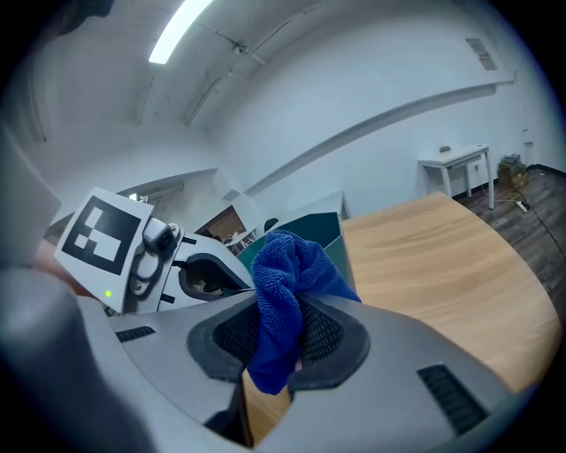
what is distance of the surface at x=237, y=114 to the camera
In meters, please. Return JSON.
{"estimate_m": 1.93}
what is distance of the surface at x=195, y=152 to the camera
In meters, please. Return JSON.
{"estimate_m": 2.02}
what is distance of the bunched blue cloth at x=285, y=293 to the camera
In meters, please. Return JSON.
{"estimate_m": 0.08}
